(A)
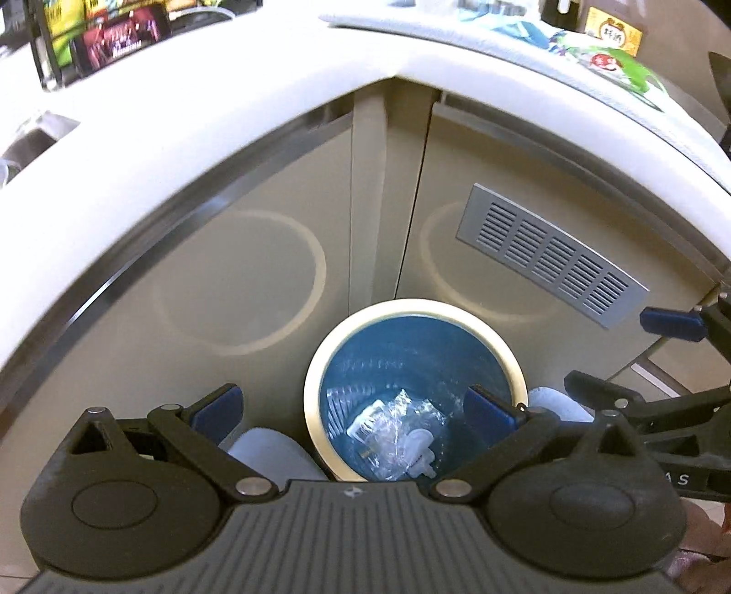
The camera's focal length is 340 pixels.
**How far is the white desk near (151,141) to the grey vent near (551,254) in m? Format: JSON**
{"value_m": 0.361}

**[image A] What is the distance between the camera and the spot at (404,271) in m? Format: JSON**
{"value_m": 0.493}

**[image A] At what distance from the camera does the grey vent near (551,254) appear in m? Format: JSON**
{"value_m": 0.317}

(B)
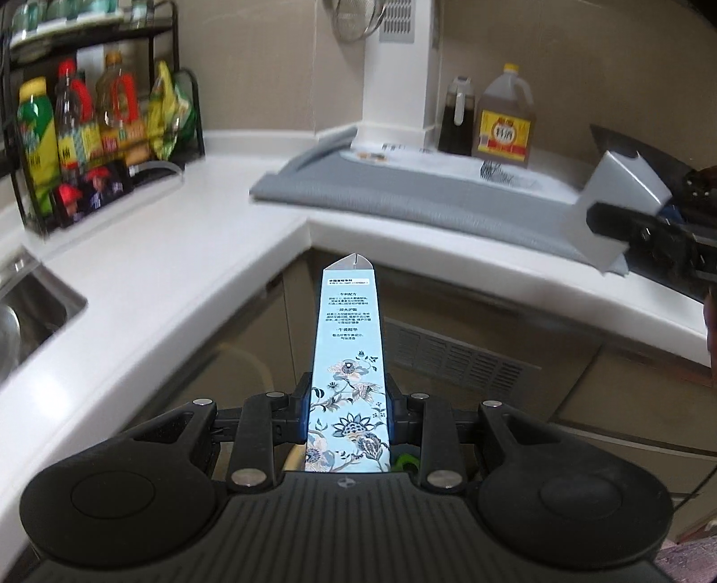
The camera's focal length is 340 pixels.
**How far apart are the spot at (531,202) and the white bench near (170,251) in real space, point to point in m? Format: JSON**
{"value_m": 0.493}

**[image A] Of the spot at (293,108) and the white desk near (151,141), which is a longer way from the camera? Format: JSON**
{"value": "spot at (293,108)"}

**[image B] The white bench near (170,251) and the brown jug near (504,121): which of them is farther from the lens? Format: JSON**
{"value": "brown jug"}

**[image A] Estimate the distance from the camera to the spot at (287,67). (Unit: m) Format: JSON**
{"value_m": 0.181}

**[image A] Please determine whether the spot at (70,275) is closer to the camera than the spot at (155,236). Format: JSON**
{"value": true}

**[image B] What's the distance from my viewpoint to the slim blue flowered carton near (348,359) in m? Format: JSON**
{"value_m": 0.126}

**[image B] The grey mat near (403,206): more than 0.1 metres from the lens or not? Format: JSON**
{"value": true}

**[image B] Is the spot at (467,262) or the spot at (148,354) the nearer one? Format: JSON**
{"value": "spot at (148,354)"}

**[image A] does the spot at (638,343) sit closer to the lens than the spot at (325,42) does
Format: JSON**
{"value": false}

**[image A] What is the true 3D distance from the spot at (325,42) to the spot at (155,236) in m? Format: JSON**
{"value_m": 0.213}

